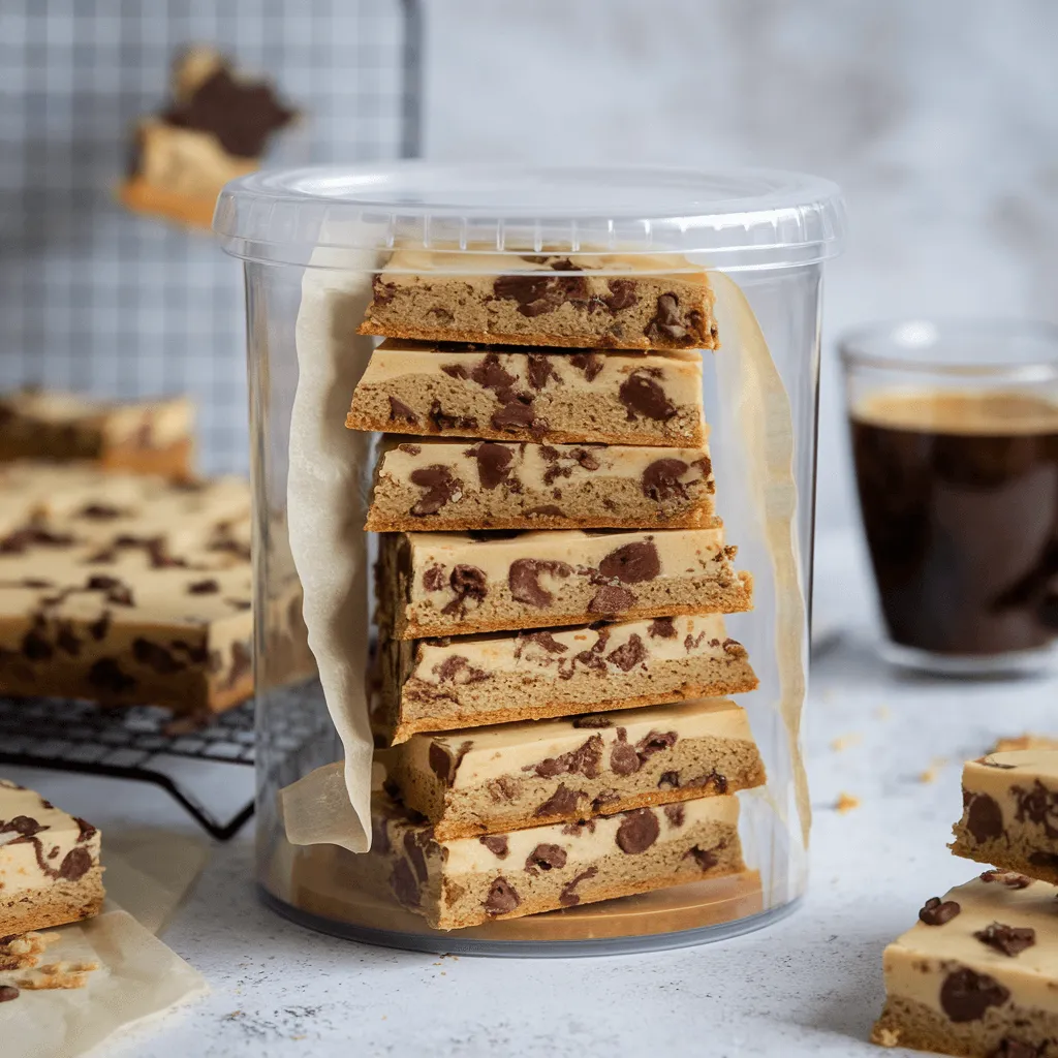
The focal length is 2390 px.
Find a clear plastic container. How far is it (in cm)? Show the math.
Position in the image: (336, 479)
Endpoints: (469, 950), (552, 168)
Size in pixels = √((552 − 469)² + (950 − 168)²) = 786 px
Physical size ≈ 15.2 cm
Depth = focal length × physical size ÷ size in pixels = 2390 × 15.2 ÷ 786 = 46.2 cm
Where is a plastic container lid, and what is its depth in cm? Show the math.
Position in the image: (535, 212)
Endpoints: (218, 208), (844, 220)
Size in pixels = √((844 − 218)² + (220 − 208)²) = 626 px
Physical size ≈ 11.6 cm
Depth = focal length × physical size ÷ size in pixels = 2390 × 11.6 ÷ 626 = 44.3 cm
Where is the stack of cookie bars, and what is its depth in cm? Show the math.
Position in the image: (548, 584)
Endpoints: (532, 256), (564, 901)
Size in pixels = √((564 − 532)² + (901 − 256)²) = 646 px
Physical size ≈ 12.0 cm
Depth = focal length × physical size ÷ size in pixels = 2390 × 12.0 ÷ 646 = 44.4 cm
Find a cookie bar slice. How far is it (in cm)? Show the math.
Position in the image: (559, 671)
Endpoints: (384, 690), (746, 655)
Size in pixels = √((746 − 384)² + (690 − 655)²) = 364 px
Physical size ≈ 6.8 cm
Depth = focal length × physical size ÷ size in pixels = 2390 × 6.8 ÷ 364 = 44.6 cm
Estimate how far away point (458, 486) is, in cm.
44.0
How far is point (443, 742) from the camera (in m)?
0.443
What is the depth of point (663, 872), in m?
0.461
